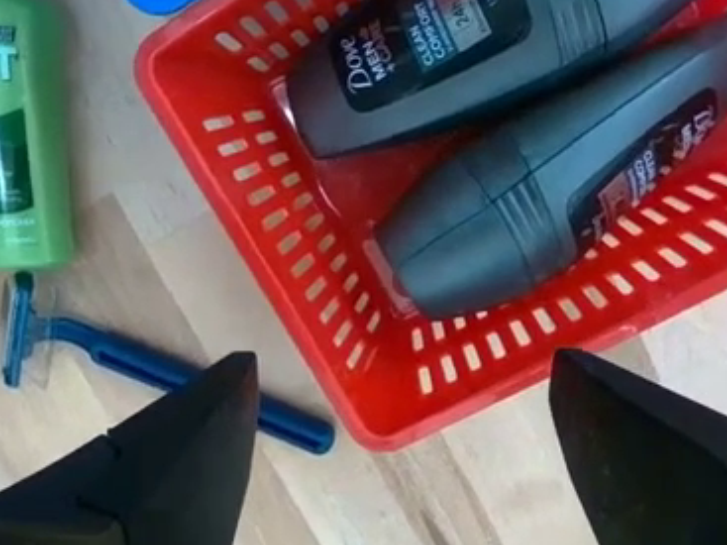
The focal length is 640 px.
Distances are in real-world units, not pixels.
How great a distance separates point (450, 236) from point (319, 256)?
0.126 ft

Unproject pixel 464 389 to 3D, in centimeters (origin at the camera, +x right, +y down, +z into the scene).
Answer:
(2.5, 2.9, 15.9)

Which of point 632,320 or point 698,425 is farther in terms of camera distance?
point 632,320

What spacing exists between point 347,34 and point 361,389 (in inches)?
3.59

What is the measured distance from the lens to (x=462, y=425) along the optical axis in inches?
8.53

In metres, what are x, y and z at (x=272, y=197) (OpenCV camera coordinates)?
(-0.024, -0.020, 0.169)

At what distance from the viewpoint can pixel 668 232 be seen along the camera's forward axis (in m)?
0.171

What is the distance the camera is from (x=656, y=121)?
0.155m

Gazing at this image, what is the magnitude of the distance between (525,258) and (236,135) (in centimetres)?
7.9

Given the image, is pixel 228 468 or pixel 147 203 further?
pixel 147 203

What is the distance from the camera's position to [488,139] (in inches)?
6.36

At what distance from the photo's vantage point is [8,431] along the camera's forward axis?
228mm

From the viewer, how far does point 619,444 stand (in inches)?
3.33

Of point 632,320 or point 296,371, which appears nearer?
point 632,320

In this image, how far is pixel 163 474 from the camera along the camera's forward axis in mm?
66

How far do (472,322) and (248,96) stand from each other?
9.0 centimetres

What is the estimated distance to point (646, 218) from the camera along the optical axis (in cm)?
18.3
